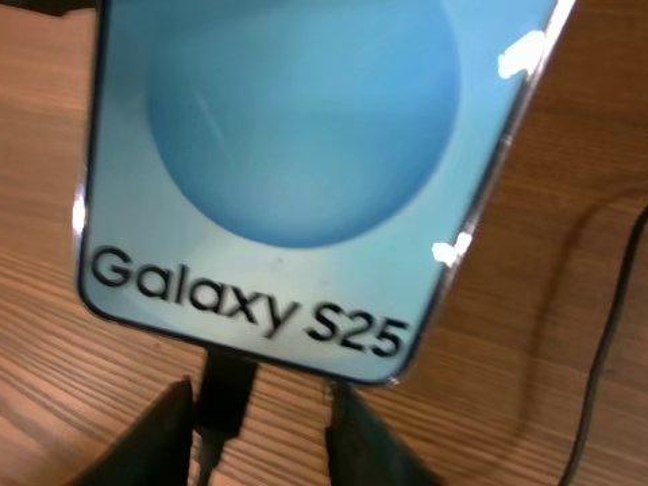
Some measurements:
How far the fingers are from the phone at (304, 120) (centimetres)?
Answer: 6.0 centimetres.
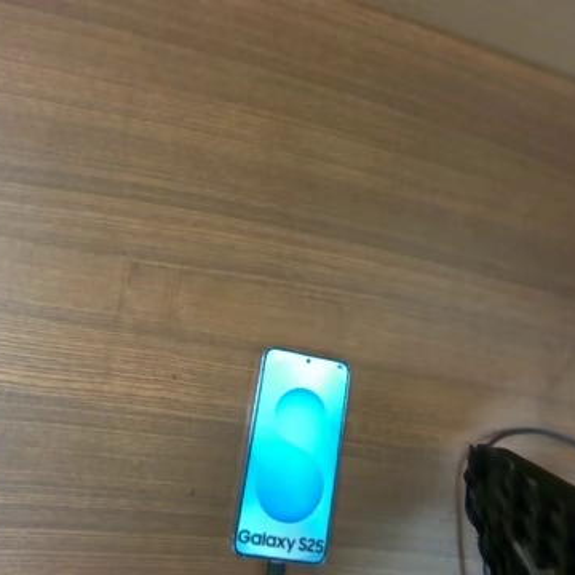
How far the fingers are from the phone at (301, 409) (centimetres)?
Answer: 29.6 centimetres.
